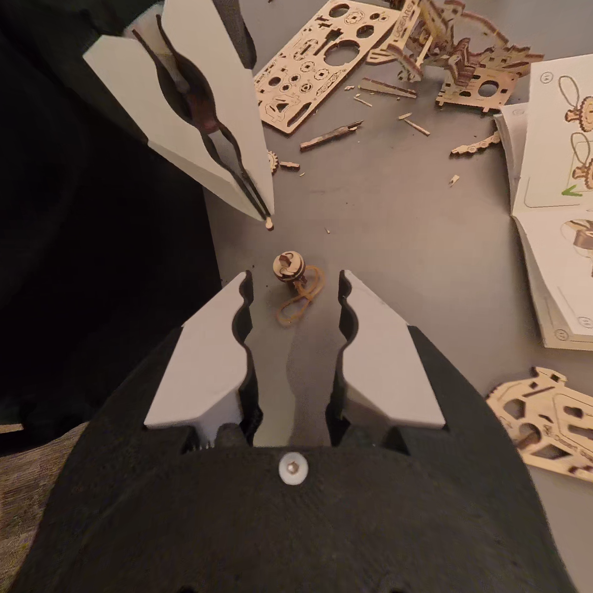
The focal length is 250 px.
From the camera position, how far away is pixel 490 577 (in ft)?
0.123

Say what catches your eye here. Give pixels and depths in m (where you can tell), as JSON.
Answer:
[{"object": "tan rubber band", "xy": [301, 301]}, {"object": "small round wooden assembly", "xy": [288, 269], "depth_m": 0.154}, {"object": "open instruction booklet", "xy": [558, 192], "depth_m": 0.157}, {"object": "punched wooden sheet", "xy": [324, 64], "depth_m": 0.246}, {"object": "small wooden peg", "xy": [269, 223], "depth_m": 0.140}, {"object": "grey table", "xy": [401, 256], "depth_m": 0.175}]

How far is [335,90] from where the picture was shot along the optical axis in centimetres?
23.8

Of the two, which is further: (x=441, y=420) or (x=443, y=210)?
(x=443, y=210)

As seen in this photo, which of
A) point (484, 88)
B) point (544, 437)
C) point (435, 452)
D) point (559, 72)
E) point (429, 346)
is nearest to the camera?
point (435, 452)

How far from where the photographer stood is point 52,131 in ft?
0.531

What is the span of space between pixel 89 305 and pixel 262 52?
1.062ft

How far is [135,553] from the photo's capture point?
39 millimetres

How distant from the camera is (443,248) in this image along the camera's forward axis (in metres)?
0.170

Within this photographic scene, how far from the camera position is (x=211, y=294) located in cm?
23.0

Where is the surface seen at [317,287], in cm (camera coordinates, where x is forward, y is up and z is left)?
(18.1, 0.6, -1.5)

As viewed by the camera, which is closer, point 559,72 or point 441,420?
point 441,420

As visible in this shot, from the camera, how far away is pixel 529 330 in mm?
145

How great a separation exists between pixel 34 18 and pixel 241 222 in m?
0.138

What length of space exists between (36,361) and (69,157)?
0.521 ft

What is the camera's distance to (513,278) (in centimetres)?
15.5

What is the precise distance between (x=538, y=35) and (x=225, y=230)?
1.008 ft

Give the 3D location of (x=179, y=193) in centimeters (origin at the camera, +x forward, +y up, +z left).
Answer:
(25.2, 10.5, 11.9)
